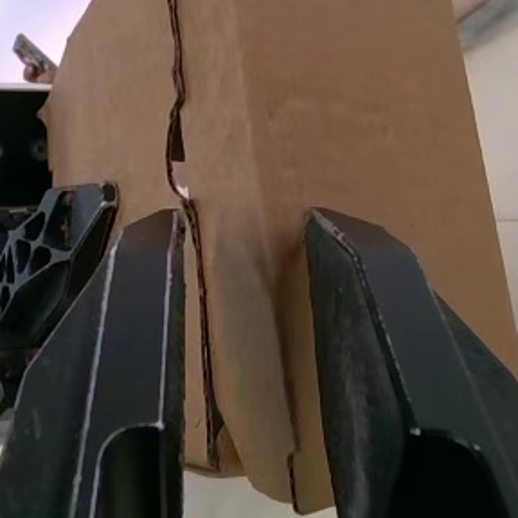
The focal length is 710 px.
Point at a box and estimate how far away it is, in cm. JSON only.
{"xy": [315, 89], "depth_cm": 11.3}
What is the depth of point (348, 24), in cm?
12.1
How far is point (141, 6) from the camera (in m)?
0.13
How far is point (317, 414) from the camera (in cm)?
9.6
